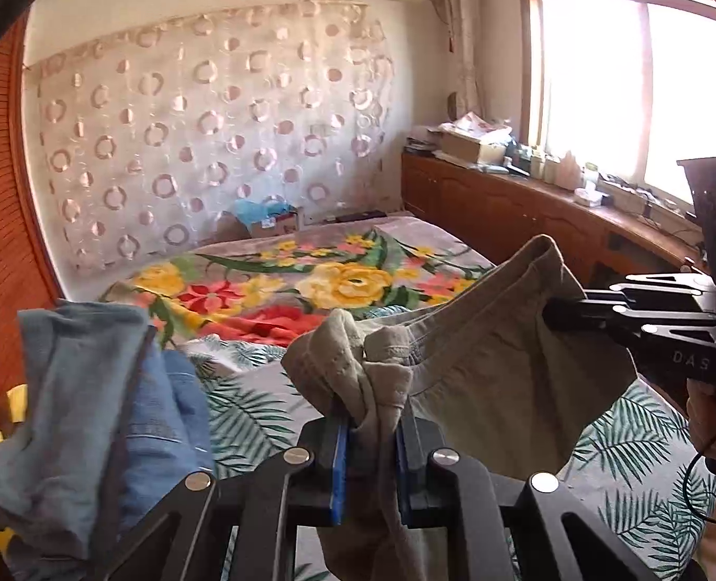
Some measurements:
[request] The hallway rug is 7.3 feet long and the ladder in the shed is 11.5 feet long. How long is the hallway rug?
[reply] The hallway rug is 7.3 feet long.
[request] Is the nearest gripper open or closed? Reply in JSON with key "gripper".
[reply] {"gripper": "closed"}
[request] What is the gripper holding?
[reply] The gripper is holding a khaki-coloured piece of cloth that looks like a garment.
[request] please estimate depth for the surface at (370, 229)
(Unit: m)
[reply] 1.411
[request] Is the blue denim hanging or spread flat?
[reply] The blue denim is draped in a pile at the left, not spread flat.
